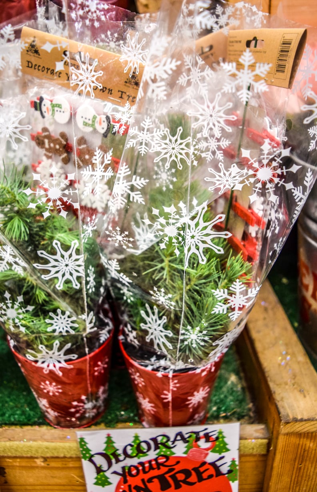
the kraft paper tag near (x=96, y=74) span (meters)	0.140
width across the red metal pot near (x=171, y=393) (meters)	0.097
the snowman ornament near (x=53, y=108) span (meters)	0.048
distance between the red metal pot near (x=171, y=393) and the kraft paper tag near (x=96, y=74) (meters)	0.391
